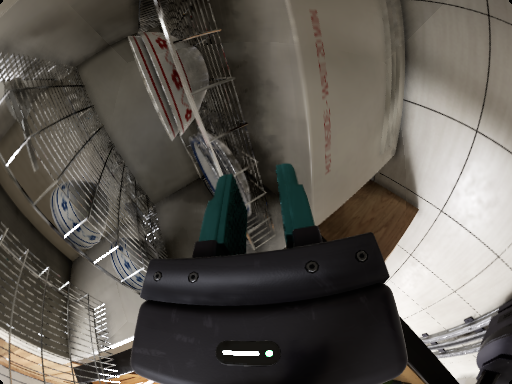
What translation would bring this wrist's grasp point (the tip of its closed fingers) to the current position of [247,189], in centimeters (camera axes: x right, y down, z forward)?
(-1.8, -0.3, 19.8)

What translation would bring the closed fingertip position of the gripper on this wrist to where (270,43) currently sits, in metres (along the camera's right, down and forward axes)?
(0.017, -0.197, 0.070)

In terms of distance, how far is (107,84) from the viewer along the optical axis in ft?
1.08

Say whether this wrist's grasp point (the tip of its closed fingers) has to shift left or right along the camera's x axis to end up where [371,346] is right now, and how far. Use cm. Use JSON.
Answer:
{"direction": "right", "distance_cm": 2.9}

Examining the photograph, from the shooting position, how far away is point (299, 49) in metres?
0.18

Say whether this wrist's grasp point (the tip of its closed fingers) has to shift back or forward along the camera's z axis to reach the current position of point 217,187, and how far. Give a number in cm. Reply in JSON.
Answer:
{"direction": "back", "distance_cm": 1.9}

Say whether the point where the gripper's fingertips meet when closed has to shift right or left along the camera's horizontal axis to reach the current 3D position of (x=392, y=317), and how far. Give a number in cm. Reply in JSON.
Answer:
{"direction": "right", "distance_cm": 3.7}

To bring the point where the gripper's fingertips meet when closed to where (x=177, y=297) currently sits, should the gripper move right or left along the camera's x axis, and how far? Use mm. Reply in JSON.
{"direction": "left", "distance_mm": 32}

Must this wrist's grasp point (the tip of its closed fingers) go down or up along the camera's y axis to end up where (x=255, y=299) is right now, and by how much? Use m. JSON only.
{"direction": "down", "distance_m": 0.035}

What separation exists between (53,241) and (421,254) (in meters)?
1.43

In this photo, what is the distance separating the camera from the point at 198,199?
0.54 meters

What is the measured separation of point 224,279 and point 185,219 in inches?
18.51

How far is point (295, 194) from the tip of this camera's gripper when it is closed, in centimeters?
4.2

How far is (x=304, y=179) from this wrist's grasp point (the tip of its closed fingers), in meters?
0.21

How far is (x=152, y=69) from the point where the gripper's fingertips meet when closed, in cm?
17.3

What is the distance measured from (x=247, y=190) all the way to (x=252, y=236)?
0.12 meters

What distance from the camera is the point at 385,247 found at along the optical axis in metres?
0.47

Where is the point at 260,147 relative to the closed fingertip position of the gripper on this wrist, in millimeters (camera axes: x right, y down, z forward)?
(7, -97, 284)

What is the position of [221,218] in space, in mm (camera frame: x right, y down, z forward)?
(-17, 13, 94)

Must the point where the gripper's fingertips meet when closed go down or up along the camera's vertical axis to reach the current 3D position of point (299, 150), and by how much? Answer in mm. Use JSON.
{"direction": "up", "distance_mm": 65}
